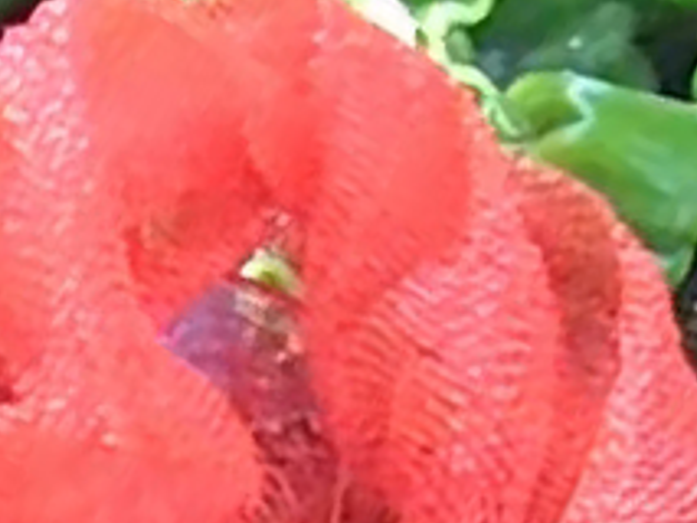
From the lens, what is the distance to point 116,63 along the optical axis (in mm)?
587

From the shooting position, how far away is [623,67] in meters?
0.855

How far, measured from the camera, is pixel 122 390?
1.645ft

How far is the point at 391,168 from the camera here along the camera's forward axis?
2.012 ft

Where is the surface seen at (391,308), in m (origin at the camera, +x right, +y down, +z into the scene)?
(0.013, 0.015, 0.596)

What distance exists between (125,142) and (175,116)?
20 mm

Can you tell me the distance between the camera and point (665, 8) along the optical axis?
875 millimetres

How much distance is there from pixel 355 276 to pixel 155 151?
77mm

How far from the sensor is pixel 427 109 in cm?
62.8

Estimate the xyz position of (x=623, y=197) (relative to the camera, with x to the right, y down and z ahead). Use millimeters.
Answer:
(101, -24, 702)

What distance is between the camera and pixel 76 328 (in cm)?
49.3

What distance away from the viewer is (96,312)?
1.615 feet

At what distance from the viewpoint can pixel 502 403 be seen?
56.6 cm

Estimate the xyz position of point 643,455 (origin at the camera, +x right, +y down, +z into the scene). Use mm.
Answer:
(85, 56, 552)
